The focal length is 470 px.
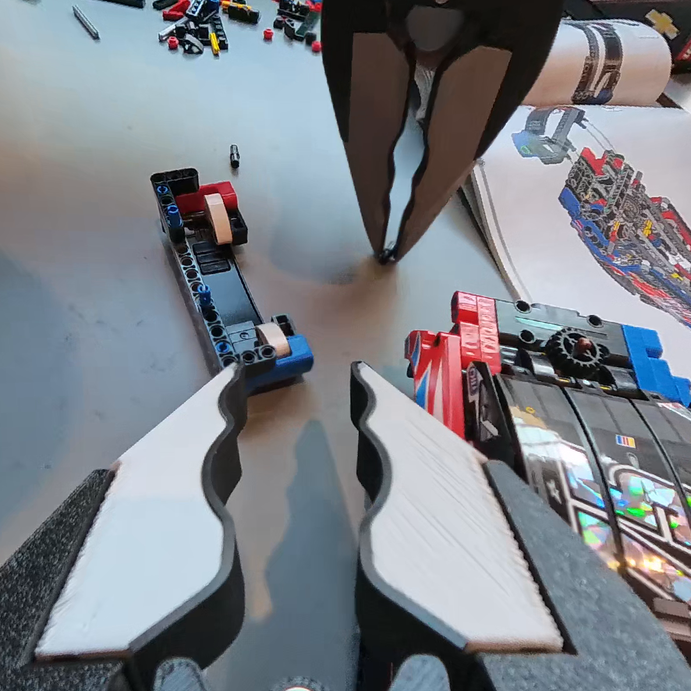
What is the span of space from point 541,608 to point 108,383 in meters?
0.188

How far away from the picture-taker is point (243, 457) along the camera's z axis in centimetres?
19.0

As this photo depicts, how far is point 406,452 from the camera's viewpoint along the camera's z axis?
0.097 metres

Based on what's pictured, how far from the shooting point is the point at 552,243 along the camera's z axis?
0.313m

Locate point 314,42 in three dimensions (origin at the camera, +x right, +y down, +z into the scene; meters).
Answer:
(-0.029, -0.232, 0.410)

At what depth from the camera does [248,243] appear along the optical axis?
26.7 centimetres

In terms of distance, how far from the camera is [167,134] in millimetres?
308

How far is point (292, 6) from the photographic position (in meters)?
0.432

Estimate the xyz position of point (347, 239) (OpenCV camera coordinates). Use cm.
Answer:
(-0.1, -5.7, 28.5)

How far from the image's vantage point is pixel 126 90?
32.7cm

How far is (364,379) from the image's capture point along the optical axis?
126mm

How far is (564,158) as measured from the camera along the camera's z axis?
342mm

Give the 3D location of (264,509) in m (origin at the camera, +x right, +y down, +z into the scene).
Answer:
(-0.033, 0.067, 0.178)
